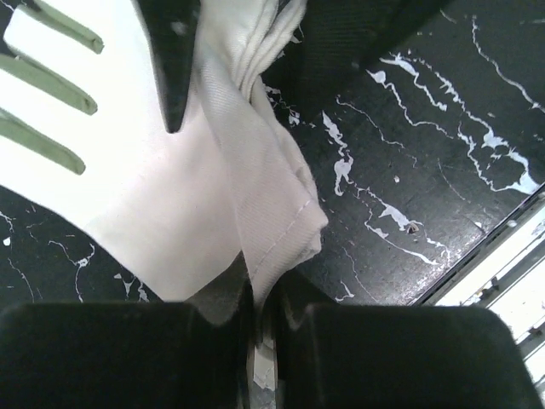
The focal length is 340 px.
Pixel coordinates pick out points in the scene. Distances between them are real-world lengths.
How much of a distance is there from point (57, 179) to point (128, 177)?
0.05m

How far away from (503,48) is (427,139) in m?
0.07

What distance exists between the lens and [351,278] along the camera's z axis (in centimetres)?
18.4

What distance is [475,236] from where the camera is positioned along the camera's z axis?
176 mm

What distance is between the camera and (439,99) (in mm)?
185

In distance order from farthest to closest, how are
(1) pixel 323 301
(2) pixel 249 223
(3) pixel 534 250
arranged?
(3) pixel 534 250 → (2) pixel 249 223 → (1) pixel 323 301

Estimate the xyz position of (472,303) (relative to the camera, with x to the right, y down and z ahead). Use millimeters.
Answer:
(109, 51, 175)

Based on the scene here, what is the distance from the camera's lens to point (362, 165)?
188 millimetres

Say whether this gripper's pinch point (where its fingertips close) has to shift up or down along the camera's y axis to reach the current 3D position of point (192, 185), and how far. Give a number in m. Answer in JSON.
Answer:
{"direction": "up", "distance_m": 0.031}

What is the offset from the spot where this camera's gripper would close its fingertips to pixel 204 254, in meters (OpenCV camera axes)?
(-0.034, 0.008, 0.040)

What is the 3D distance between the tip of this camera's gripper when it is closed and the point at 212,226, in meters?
0.05

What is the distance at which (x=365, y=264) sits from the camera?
18.4cm

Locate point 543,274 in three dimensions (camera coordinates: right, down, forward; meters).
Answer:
(0.144, 0.035, 0.171)

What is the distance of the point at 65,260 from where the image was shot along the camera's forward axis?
0.21 m

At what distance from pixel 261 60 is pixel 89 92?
0.336 ft

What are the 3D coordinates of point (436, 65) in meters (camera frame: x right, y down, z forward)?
(0.096, -0.080, 0.186)

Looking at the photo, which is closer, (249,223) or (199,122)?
(249,223)

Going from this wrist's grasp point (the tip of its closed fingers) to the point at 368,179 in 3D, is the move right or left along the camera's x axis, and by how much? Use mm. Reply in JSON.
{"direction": "right", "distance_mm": 58}

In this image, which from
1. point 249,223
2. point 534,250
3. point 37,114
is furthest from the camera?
point 37,114

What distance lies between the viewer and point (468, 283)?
175 millimetres

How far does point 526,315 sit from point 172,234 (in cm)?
19.4

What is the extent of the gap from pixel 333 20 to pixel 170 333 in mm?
129

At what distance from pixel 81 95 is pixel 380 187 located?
17.7 centimetres

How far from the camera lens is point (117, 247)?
0.20 m

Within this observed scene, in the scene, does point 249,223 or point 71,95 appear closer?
point 249,223

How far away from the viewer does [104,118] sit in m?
0.19
